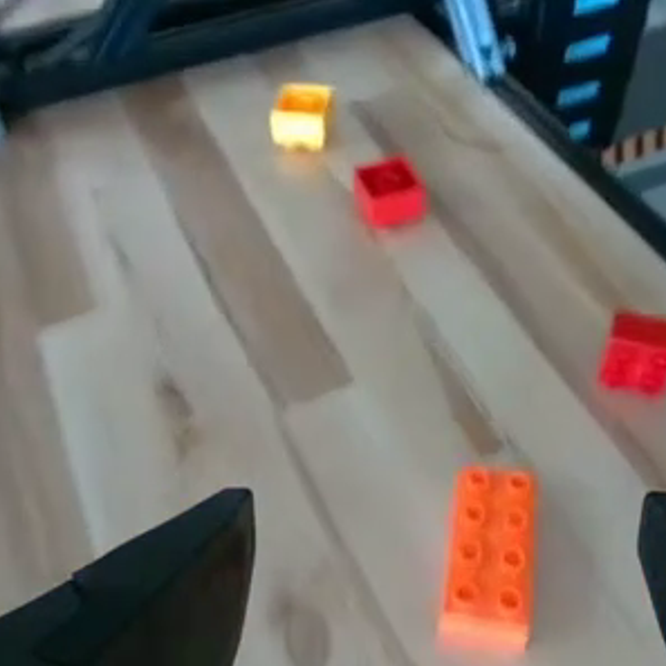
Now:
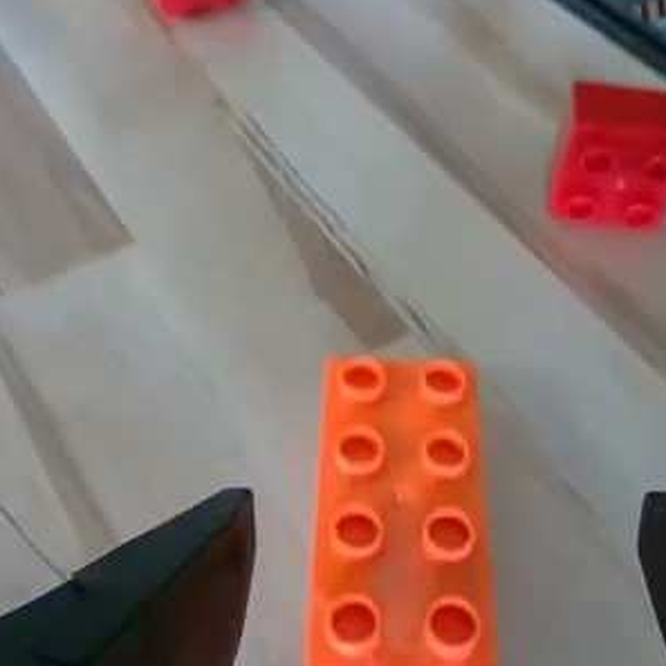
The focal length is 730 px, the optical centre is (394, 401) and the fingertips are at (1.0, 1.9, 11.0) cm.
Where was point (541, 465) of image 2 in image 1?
[571, 532]
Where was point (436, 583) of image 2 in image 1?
[504, 580]
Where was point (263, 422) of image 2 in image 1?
[423, 494]
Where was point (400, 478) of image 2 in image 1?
[491, 530]
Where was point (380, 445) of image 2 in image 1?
[483, 513]
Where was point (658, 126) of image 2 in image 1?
[660, 343]
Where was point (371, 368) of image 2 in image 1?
[481, 475]
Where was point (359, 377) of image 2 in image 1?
[475, 479]
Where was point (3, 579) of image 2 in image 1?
[299, 567]
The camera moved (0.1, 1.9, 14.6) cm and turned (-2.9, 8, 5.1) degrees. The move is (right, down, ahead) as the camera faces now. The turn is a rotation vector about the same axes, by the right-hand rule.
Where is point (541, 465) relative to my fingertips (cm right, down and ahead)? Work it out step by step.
Same point in image 1: (571, 532)
Lens distortion: small
Corrected for the turn = (571, 532) rotated by (2.9, -8, -5.1) degrees = (474, 480)
Disparity in x = 474 - 541 = -67 px
Pixels from centre = 474 - 394 = 80 px
Depth = (focal length * move right - pixels from centre * move ahead) / disparity = (730 * 0.1 - 80 * 14.6) / (-67) = (73 - 1168) / (-67) = -1095 / (-67) = 16.3 cm
Right of the camera = (x - centre x) * depth / focal length = (541 - 394) * 16.3 / 730 = 3.3 cm
Down from the camera = (y - centre y) * depth / focal length = (465 - 401) * 16.3 / 730 = 1.4 cm
From the fingertips = (right, down, depth) - fingertips = (3.3, 1.4, 16.3) - (1.0, 1.9, 11.0) = (2.3, -0.5, 5.3) cm
Between the fingers? no
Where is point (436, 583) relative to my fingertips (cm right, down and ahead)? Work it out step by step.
Same point in image 1: (504, 580)
Lens distortion: small
Corrected for the turn = (504, 580) rotated by (2.9, -8, -5.1) degrees = (414, 534)
Disparity in y = 534 - 583 = -49 px
Pixels from centre = 534 - 401 = 133 px
Depth = (focal length * move down - pixels from centre * move ahead) / disparity = (730 * 1.9 - 133 * 14.6) / (-49) = (1387 - 1941.8) / (-49) = -554.8 / (-49) = 11.3 cm
Right of the camera = (x - centre x) * depth / focal length = (436 - 394) * 11.3 / 730 = 0.7 cm
Down from the camera = (y - centre y) * depth / focal length = (583 - 401) * 11.3 / 730 = 2.8 cm
From the fingertips = (right, down, depth) - fingertips = (0.7, 2.8, 11.3) - (1.0, 1.9, 11.0) = (-0.3, 0.9, 0.3) cm
Between the fingers? yes
